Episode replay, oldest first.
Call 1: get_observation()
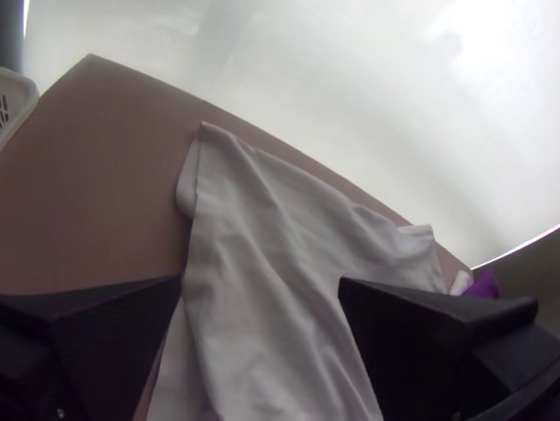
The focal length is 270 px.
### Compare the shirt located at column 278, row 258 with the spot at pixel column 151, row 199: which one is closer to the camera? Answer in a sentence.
Looking at the shirt located at column 278, row 258 and the spot at pixel column 151, row 199, the camera sits closer to the spot at pixel column 151, row 199.

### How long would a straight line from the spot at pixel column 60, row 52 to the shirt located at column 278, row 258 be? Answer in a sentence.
Measured point to point, the spot at pixel column 60, row 52 and the shirt located at column 278, row 258 are 0.693 metres apart.

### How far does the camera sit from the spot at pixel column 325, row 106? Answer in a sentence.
Judging by eye, the spot at pixel column 325, row 106 is 0.536 metres from the camera.

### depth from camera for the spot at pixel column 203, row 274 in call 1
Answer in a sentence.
The spot at pixel column 203, row 274 in call 1 appears at a camera distance of 0.281 metres.

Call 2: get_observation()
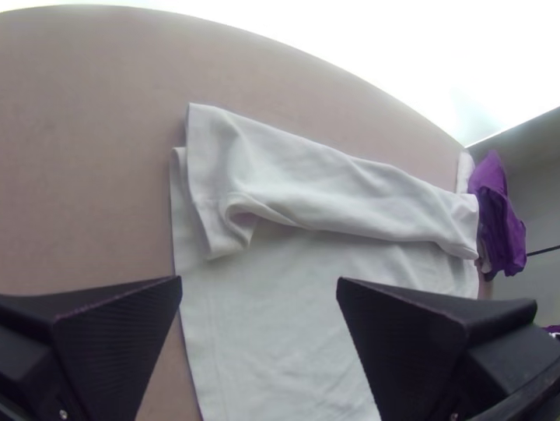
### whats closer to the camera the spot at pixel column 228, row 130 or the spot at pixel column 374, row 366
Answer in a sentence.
Comparing the spot at pixel column 228, row 130 and the spot at pixel column 374, row 366, the smaller distance from the camera belongs to the spot at pixel column 374, row 366.

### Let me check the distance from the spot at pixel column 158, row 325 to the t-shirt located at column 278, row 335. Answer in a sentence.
The Euclidean distance from the spot at pixel column 158, row 325 to the t-shirt located at column 278, row 335 measures 0.165 metres.

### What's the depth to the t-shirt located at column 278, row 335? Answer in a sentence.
Along the camera's viewing axis, the t-shirt located at column 278, row 335 is 0.224 metres out.

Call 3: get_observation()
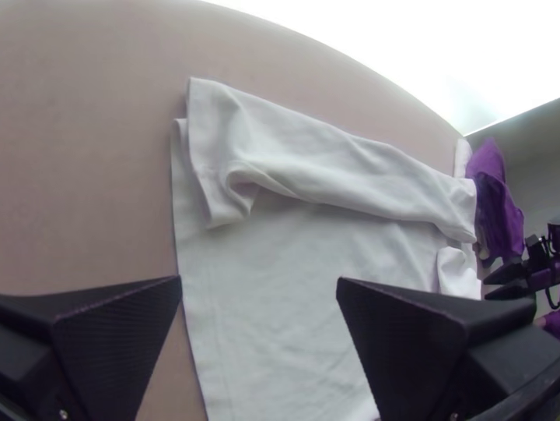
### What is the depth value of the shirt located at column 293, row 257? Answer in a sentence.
The camera sees the shirt located at column 293, row 257 at a depth of 0.249 metres.

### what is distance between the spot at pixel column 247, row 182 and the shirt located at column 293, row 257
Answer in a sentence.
As the crow flies, the spot at pixel column 247, row 182 to the shirt located at column 293, row 257 is 0.086 metres.

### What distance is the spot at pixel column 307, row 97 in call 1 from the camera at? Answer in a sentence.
The camera sees the spot at pixel column 307, row 97 in call 1 at a depth of 0.525 metres.

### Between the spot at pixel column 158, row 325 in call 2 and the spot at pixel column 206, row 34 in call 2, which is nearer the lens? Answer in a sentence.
In the comparison between the spot at pixel column 206, row 34 in call 2 and the spot at pixel column 158, row 325 in call 2, the closer to the camera is the spot at pixel column 158, row 325 in call 2.

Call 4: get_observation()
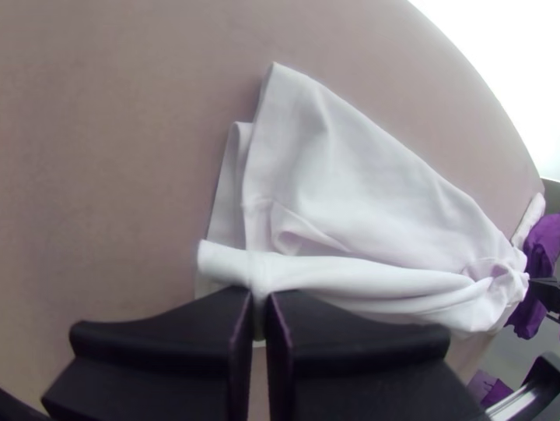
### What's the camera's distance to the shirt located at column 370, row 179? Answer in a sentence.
The range from the camera to the shirt located at column 370, row 179 is 0.205 metres.

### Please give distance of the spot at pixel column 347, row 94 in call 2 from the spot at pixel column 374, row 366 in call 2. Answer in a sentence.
The spot at pixel column 347, row 94 in call 2 and the spot at pixel column 374, row 366 in call 2 are 0.395 metres apart.

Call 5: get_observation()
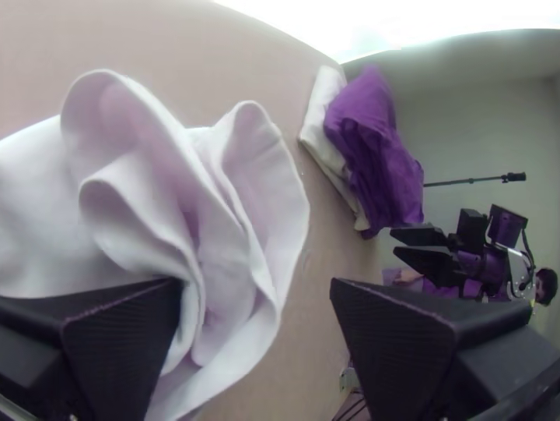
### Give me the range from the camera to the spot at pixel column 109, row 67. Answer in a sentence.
Measured from the camera, the spot at pixel column 109, row 67 is 0.170 metres away.

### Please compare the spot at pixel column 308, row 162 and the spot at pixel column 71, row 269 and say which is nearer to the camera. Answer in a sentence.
For the spot at pixel column 308, row 162 versus the spot at pixel column 71, row 269, closer to the camera is the spot at pixel column 71, row 269.

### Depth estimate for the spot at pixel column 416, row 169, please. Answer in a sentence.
Relative to the camera, the spot at pixel column 416, row 169 sits at a depth of 0.542 metres.

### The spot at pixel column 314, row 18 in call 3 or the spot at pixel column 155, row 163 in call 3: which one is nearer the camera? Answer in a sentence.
When the spot at pixel column 314, row 18 in call 3 and the spot at pixel column 155, row 163 in call 3 are compared by distance to the camera, the closer is the spot at pixel column 155, row 163 in call 3.

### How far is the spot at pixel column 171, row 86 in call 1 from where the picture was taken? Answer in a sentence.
Measured from the camera, the spot at pixel column 171, row 86 in call 1 is 0.392 metres away.

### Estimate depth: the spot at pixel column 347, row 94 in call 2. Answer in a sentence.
The range from the camera to the spot at pixel column 347, row 94 in call 2 is 0.386 metres.

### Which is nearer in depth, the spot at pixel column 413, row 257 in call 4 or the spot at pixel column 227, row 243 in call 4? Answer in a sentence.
Comparing the spot at pixel column 413, row 257 in call 4 with the spot at pixel column 227, row 243 in call 4, the nearer to the camera is the spot at pixel column 227, row 243 in call 4.

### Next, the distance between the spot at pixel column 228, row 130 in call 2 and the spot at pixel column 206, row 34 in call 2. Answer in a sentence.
Going straight from the spot at pixel column 228, row 130 in call 2 to the spot at pixel column 206, row 34 in call 2 covers 0.163 metres.

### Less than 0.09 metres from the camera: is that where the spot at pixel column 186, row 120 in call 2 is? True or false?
false

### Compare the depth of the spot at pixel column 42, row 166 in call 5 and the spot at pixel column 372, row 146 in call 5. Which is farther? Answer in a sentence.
Comparing how far the spot at pixel column 42, row 166 in call 5 and the spot at pixel column 372, row 146 in call 5 are from the camera, the farther is the spot at pixel column 372, row 146 in call 5.

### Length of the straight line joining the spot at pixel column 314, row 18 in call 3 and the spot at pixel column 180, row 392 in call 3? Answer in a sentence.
The actual distance between the spot at pixel column 314, row 18 in call 3 and the spot at pixel column 180, row 392 in call 3 is close to 0.617 metres.

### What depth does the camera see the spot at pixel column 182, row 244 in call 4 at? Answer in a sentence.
The range from the camera to the spot at pixel column 182, row 244 in call 4 is 0.175 metres.

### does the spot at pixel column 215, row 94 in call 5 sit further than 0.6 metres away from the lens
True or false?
false

